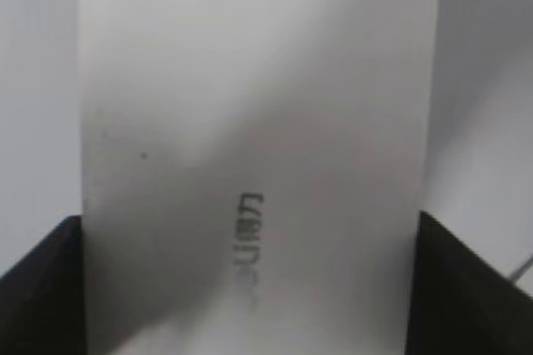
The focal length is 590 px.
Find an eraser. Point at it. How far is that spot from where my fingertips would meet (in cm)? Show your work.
Where the fingertips would meet: at (244, 253), depth ≈ 12.1 cm
Eraser: at (254, 165), depth ≈ 10.2 cm
Forward = object depth - fingertip depth = 10.2 - 12.1 = -1.9 cm
Right of the fingertips ≈ 0.2 cm
Down from the fingertips ≈ -1.9 cm
Total distance = √(forward² + right² + down²) = √((-1.9)² + 0.2² + (-1.9)²) = 2.7 cm
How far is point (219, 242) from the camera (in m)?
0.103
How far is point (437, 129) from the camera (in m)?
0.170
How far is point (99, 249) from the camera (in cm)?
10.6
